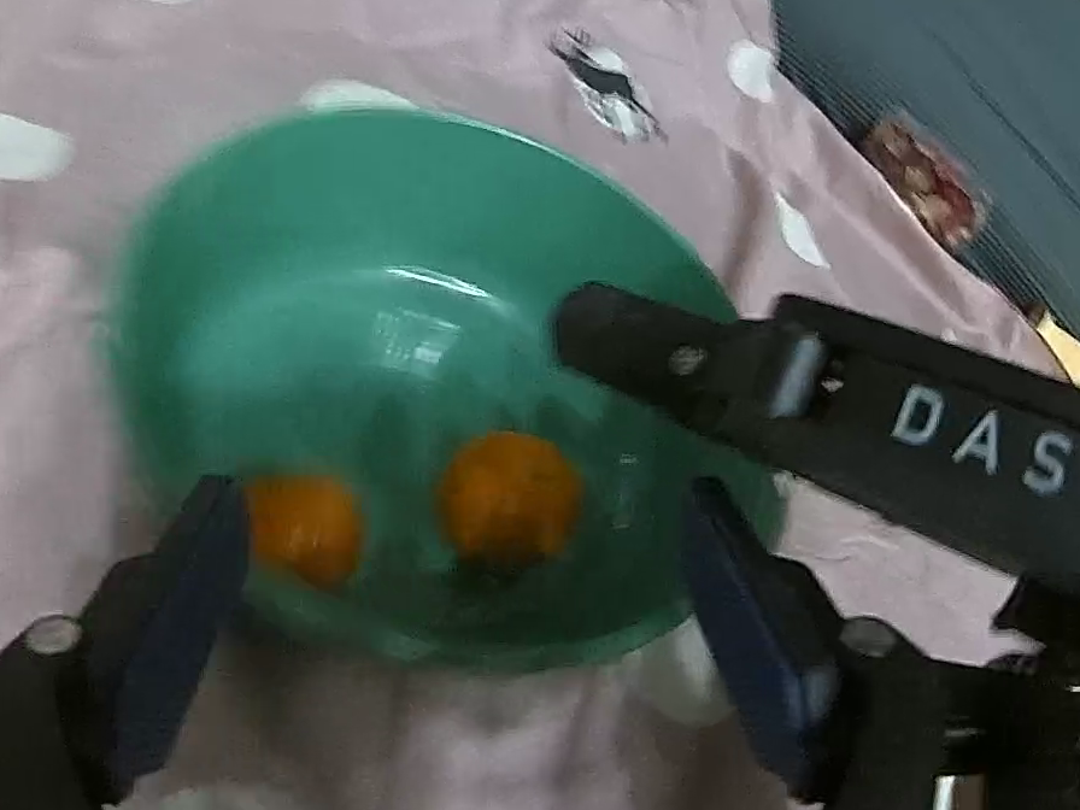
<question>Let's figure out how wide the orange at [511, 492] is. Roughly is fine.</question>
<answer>Close to 5 cm.</answer>
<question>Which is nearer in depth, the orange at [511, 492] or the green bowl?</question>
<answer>The orange is nearer the lens.</answer>
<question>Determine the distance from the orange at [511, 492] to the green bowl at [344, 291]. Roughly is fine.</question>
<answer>Roughly 11 cm in a straight line.</answer>
